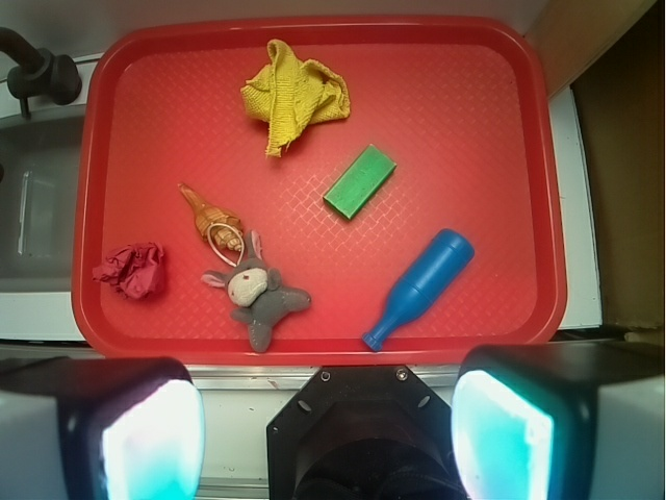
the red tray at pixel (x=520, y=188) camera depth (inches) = 11.6
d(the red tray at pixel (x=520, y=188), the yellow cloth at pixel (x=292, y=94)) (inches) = 8.4
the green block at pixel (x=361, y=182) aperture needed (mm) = 31
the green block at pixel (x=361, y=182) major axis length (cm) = 6.4
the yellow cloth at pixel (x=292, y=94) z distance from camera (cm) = 27.6
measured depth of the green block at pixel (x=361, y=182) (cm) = 28.7
